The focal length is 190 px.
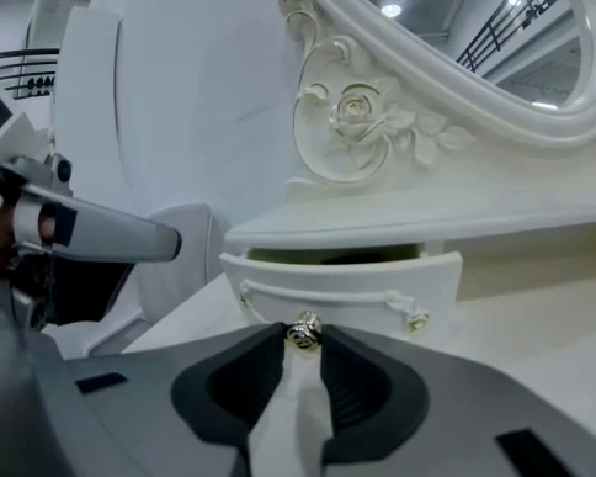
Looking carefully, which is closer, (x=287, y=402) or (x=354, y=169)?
(x=287, y=402)

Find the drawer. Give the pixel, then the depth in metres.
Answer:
[341,285], 0.108 metres

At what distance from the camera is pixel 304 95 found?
193 millimetres

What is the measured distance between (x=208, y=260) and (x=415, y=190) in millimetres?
385

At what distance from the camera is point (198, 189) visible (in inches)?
15.44

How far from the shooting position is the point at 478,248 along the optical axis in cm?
16.7

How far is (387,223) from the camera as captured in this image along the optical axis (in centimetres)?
9.9

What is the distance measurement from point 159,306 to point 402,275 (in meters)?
0.700

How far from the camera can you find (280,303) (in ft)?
0.410

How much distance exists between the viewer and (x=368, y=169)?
20.2cm

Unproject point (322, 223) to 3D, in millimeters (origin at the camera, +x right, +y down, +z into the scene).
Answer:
(17, -10, 128)

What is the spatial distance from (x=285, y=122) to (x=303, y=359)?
12.18 inches

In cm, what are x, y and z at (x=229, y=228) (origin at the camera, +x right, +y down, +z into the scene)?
(-14.8, -2.1, 39.0)

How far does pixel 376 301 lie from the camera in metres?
0.103

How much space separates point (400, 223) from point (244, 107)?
331mm

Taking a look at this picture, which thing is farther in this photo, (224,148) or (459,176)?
(224,148)

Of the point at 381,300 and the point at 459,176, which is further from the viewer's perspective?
the point at 459,176

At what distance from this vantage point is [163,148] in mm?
405
